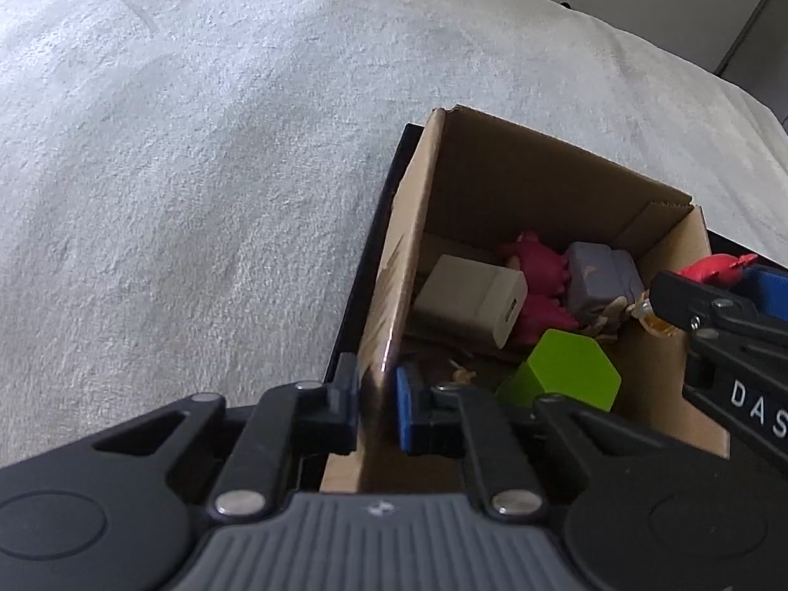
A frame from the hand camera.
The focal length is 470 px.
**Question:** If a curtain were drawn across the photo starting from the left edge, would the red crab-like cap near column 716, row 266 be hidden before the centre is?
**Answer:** No.

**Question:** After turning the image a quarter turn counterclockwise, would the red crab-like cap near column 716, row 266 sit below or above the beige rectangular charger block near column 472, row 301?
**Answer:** Above.

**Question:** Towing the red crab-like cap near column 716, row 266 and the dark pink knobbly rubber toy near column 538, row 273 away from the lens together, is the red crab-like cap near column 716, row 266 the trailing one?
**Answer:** Yes.

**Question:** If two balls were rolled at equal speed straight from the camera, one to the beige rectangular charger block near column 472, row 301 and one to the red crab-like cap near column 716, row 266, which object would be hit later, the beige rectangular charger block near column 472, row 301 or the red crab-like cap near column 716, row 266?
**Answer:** The beige rectangular charger block.

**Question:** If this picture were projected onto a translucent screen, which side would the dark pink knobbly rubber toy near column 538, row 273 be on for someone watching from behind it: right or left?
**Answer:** Left.

